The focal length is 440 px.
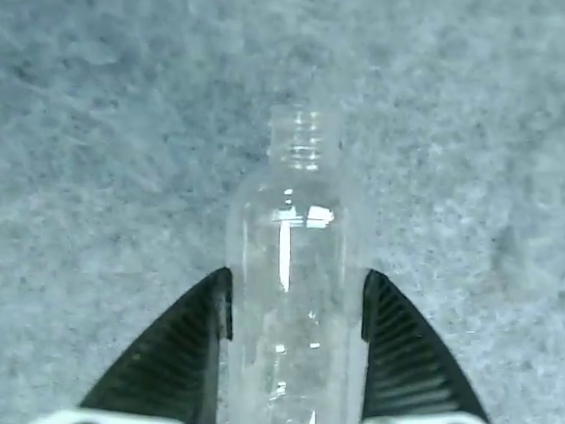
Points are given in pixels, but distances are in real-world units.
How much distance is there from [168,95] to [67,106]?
0.031m

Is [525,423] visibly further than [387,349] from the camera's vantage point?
Yes

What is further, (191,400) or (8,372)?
(8,372)

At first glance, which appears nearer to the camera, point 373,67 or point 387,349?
point 387,349

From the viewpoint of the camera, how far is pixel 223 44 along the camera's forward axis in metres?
0.122

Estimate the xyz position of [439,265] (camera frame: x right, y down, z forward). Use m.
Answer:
(0.052, 0.018, 0.145)

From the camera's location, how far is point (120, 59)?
4.99 inches

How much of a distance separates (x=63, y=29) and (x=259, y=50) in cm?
5.5

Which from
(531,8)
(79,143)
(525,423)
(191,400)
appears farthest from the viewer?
(525,423)

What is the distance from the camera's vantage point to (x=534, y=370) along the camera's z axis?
15.8 centimetres

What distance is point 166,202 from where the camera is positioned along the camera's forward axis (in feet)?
0.473

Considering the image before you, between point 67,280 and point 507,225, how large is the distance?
15.0 centimetres

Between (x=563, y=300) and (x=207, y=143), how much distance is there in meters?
0.128

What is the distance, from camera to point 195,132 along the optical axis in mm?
134

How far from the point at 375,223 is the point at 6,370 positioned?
0.516 feet

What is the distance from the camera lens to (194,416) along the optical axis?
7.9 centimetres

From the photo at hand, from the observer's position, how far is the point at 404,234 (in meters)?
0.142

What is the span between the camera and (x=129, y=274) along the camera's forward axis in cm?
15.7

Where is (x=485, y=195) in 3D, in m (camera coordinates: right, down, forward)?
(0.062, -0.005, 0.133)

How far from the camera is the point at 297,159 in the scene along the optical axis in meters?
0.129

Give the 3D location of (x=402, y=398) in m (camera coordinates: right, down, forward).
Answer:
(0.023, 0.036, 0.084)

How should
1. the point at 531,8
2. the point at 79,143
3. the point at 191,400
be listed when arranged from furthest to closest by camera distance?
the point at 79,143
the point at 531,8
the point at 191,400

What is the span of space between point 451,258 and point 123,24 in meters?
0.121
